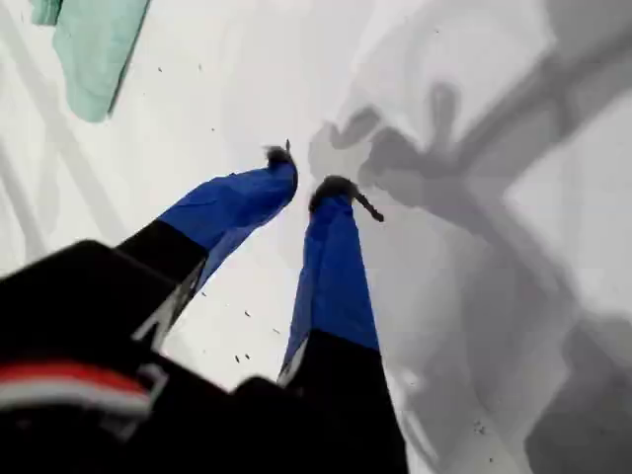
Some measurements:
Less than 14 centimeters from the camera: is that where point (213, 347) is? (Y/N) N
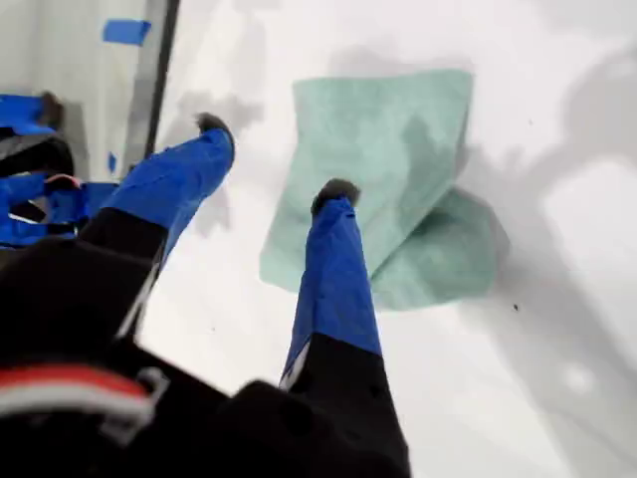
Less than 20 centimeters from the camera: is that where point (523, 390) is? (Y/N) N
